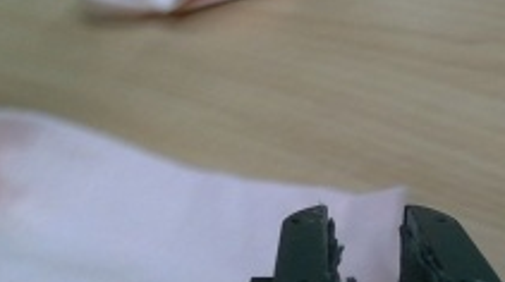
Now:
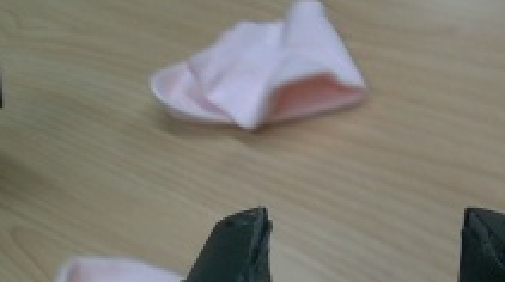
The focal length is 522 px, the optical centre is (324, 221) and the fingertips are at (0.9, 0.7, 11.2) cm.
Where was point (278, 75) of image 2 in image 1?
out of view
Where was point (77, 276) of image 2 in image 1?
out of view
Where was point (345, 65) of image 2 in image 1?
out of view
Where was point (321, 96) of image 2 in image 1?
out of view
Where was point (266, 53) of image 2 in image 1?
out of view
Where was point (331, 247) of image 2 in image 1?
[251, 108]
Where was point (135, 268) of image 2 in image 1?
[48, 127]
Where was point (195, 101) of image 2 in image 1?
out of view
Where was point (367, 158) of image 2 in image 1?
[289, 30]
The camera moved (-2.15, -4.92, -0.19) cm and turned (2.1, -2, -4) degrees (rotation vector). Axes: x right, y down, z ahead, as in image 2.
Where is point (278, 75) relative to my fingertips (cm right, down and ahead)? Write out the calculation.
In image 1: out of view, so can't triangulate
Estimated depth ~ 25.1 cm
Right of the camera = (x - centre x) * depth / focal length = (278 - 324) * 25.1 / 522 = -2.2 cm
Down from the camera = (y - centre y) * depth / focal length = (75 - 221) * 25.1 / 522 = -7.0 cm
Offset = (right, down, depth) - fingertips = (-2.2, -7.0, 25.1) - (0.9, 0.7, 11.2) = (-3.1, -7.7, 13.9) cm
Between the fingers? no
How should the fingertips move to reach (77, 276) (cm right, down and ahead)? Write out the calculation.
In image 1: out of view, so can't triangulate
Estimated depth ~ 21.8 cm
Right of the camera = (x - centre x) * depth / focal length = (77 - 324) * 21.8 / 522 = -10.3 cm
Down from the camera = (y - centre y) * depth / focal length = (276 - 221) * 21.8 / 522 = 2.3 cm
Offset = (right, down, depth) - fingertips = (-10.3, 2.3, 21.8) - (0.9, 0.7, 11.2) = (-11.2, 1.6, 10.6) cm
Between the fingers? no
